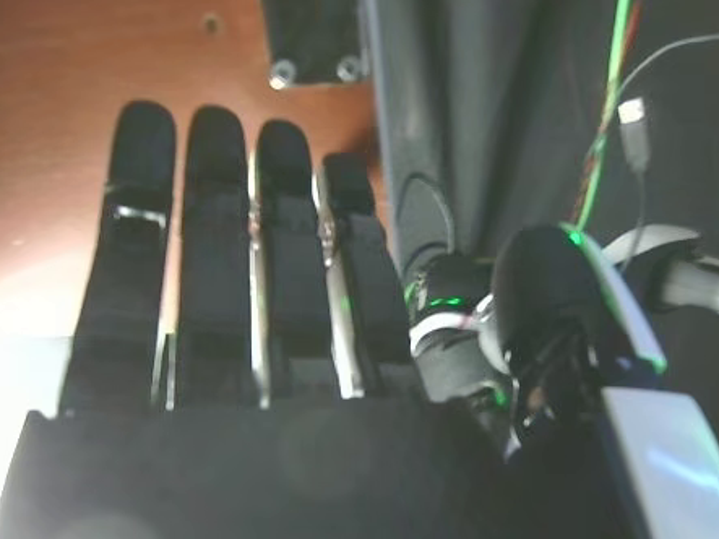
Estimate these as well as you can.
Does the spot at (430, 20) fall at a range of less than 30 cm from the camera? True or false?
False
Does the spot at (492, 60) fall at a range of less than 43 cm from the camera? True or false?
False
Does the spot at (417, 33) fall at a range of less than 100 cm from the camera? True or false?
True
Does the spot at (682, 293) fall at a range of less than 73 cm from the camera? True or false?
True
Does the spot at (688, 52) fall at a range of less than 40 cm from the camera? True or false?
False
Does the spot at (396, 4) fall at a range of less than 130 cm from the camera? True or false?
True
